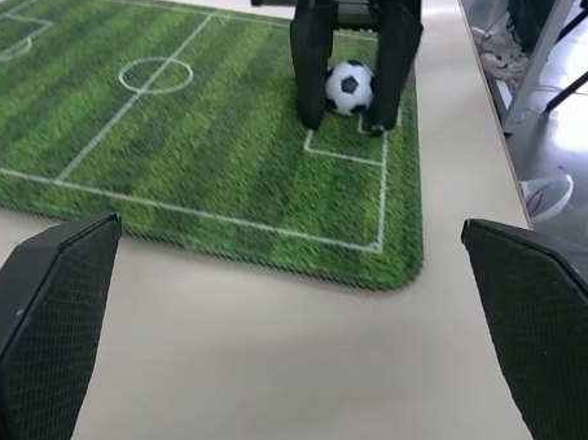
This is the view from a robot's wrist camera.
Looking through the camera, the soccer ball is about 8.2 inches away.
The estimated width of the soccer ball is 0.8 inches.
